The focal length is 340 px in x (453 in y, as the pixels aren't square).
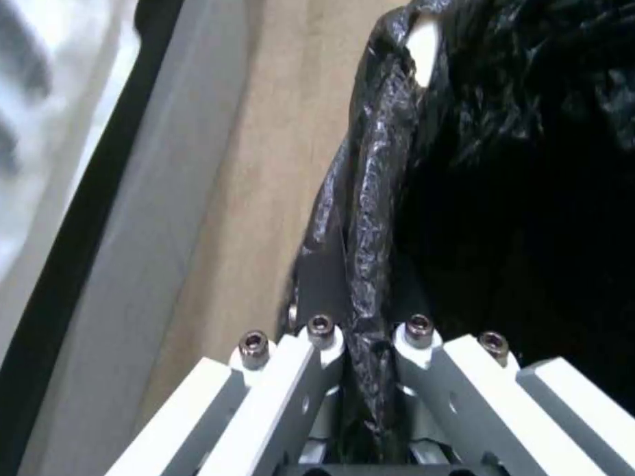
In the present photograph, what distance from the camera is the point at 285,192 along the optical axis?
598 millimetres

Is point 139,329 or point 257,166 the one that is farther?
point 257,166

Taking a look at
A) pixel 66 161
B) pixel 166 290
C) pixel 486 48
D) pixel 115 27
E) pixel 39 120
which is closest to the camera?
pixel 486 48

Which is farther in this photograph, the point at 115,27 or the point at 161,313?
the point at 161,313

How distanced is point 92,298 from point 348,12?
696 mm

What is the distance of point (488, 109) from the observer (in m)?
0.170

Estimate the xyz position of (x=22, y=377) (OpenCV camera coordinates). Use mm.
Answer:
(-248, 88, 284)

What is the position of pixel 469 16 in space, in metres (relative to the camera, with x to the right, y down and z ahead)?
(0.061, -0.067, 0.134)

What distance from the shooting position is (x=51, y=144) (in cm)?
24.9

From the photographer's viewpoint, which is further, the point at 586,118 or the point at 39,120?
the point at 39,120

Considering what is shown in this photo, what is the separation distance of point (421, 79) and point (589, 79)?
0.103 metres

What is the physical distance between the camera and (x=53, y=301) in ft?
1.006

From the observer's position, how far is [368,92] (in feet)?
0.423

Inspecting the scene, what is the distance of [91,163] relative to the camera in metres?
0.331

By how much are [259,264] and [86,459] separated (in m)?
0.286

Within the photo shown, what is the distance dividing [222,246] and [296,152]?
0.189 m

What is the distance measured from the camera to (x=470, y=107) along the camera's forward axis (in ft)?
0.547

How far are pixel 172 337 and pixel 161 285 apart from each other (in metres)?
0.067

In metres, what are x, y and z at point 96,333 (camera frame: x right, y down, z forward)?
(-0.248, 0.080, 0.378)

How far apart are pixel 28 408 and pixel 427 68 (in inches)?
14.69

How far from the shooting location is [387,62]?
0.129 m

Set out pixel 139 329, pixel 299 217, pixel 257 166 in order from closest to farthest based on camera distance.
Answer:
pixel 139 329, pixel 299 217, pixel 257 166

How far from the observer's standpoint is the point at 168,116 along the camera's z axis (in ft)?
1.537
